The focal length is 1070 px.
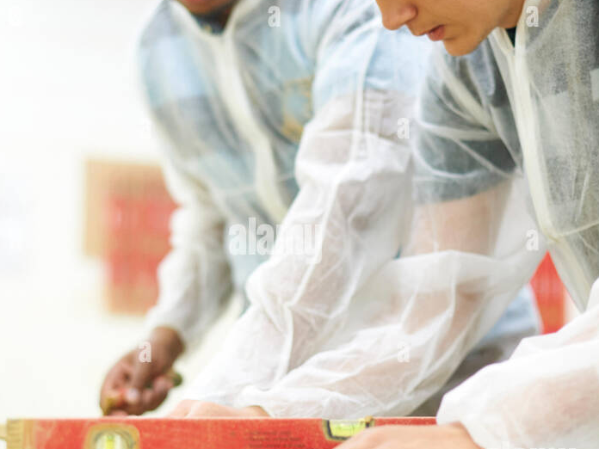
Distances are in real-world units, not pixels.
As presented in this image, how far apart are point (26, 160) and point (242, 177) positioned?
227cm

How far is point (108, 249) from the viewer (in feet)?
13.8

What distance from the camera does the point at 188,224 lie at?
2.24m

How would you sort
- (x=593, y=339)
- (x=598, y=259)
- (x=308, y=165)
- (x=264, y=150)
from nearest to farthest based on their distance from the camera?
(x=593, y=339), (x=598, y=259), (x=308, y=165), (x=264, y=150)

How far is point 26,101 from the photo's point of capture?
162 inches

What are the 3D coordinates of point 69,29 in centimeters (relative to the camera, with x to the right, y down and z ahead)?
(-90, -76, 419)

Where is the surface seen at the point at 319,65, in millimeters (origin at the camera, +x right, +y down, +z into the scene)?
(32, -256, 1747)

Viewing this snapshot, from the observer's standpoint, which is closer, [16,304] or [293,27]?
[293,27]

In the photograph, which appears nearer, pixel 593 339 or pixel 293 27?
pixel 593 339

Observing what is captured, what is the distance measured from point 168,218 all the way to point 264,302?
2.83 meters

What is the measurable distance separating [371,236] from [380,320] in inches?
5.9

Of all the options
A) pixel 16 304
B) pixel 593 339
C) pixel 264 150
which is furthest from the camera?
pixel 16 304

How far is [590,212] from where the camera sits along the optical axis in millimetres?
1265

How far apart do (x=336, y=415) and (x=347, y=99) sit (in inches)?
20.5

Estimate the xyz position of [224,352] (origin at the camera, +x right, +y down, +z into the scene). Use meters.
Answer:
(-0.11, 0.18, 1.50)

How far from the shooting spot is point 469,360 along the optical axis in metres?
1.67

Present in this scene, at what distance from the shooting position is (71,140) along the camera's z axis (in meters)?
4.19

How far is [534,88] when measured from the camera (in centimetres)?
127

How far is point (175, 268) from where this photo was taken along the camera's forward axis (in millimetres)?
2225

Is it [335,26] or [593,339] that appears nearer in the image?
[593,339]

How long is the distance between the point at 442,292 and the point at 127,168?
2973 mm

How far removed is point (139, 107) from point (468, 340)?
9.85 ft
